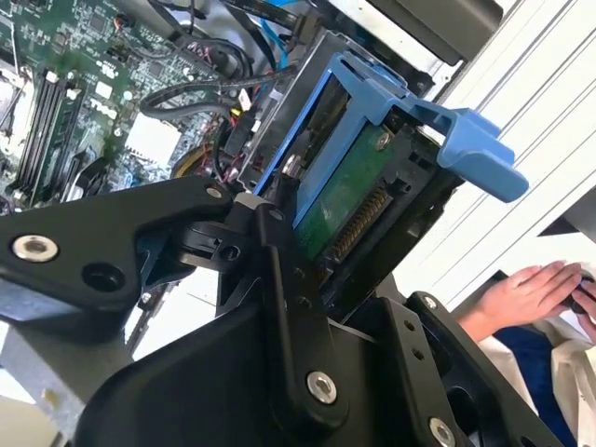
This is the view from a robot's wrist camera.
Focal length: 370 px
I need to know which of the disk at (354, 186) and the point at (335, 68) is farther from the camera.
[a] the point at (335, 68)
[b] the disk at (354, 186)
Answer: [a]
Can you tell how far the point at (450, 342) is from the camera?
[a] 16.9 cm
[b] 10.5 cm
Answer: [b]
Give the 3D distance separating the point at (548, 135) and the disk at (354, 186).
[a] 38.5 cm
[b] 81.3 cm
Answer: [a]
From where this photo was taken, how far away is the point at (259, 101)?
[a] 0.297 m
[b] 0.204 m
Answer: [a]
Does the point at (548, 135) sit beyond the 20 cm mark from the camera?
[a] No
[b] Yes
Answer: [b]
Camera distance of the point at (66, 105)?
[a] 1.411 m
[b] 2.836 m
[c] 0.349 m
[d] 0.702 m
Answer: [c]
